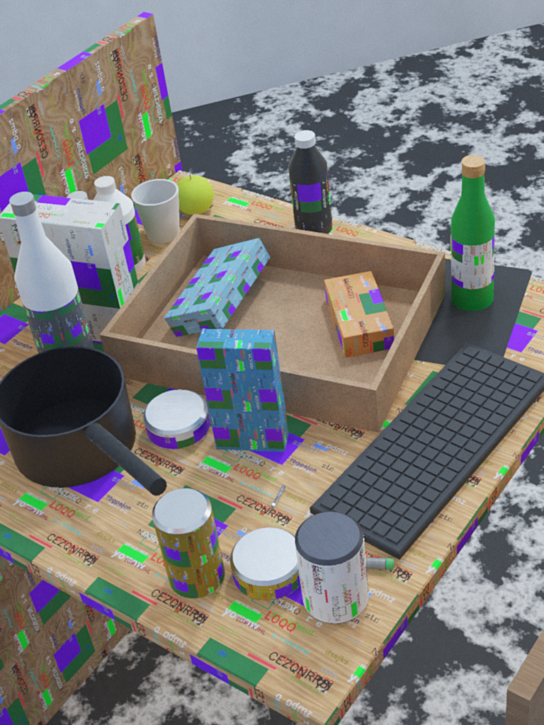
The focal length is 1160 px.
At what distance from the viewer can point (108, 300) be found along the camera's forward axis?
1.635m

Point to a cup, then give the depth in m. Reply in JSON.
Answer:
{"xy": [158, 209], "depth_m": 1.824}

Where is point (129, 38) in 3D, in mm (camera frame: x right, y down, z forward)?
(-224, -511, 1836)

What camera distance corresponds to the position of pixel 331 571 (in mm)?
1224

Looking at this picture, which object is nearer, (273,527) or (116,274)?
(273,527)

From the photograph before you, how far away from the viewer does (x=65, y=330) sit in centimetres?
155.3

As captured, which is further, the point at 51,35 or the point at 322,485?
the point at 51,35

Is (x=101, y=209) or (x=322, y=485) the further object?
(x=101, y=209)

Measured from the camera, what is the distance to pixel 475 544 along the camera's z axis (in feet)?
8.110

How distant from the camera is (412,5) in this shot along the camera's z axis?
4035 millimetres

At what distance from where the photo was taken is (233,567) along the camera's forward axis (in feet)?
4.336

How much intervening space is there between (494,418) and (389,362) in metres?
0.151

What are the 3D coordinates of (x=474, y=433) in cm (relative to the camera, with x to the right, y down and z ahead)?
(25.4, 8.9, 146.3)

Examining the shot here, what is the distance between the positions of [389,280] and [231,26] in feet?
7.920

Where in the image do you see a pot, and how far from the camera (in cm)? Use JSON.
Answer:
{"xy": [67, 405], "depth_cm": 160.2}

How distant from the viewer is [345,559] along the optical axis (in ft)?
3.998

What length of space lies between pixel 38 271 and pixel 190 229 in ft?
1.127

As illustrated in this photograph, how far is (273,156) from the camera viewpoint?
146.99 inches

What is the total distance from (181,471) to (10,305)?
47.7 centimetres
